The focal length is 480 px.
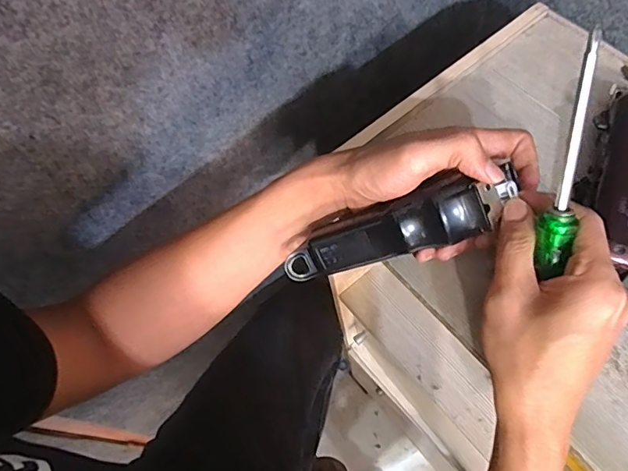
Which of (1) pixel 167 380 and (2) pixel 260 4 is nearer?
(2) pixel 260 4

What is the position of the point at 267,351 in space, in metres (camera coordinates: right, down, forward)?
(-0.069, 0.172, 0.716)

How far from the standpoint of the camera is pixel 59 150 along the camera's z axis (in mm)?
401

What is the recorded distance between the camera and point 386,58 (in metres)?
0.608

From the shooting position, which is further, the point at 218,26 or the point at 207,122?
the point at 207,122

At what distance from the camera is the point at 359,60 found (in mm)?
577

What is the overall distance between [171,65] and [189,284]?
0.612 feet

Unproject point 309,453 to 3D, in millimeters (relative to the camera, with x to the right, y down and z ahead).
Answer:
(-7, 365, 803)

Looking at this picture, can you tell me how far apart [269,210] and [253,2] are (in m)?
0.191

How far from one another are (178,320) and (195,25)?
0.806 feet

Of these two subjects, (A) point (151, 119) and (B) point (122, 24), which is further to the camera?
(A) point (151, 119)

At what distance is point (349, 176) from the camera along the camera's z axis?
337 mm

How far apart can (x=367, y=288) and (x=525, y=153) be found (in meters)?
0.355

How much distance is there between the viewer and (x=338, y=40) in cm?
53.2

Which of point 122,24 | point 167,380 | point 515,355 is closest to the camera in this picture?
point 515,355

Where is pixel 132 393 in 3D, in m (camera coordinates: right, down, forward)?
(-0.294, 0.257, 0.791)

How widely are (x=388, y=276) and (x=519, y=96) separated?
30.2cm

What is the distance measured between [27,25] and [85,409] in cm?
59.0

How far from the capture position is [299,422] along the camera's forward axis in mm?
662

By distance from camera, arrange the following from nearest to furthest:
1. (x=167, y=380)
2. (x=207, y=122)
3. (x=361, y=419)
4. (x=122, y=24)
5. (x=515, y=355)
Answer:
(x=515, y=355), (x=122, y=24), (x=207, y=122), (x=167, y=380), (x=361, y=419)

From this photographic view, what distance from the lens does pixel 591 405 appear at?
1.017 ft

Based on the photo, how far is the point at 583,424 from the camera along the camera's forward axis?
306mm

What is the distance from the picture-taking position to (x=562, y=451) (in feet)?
0.882
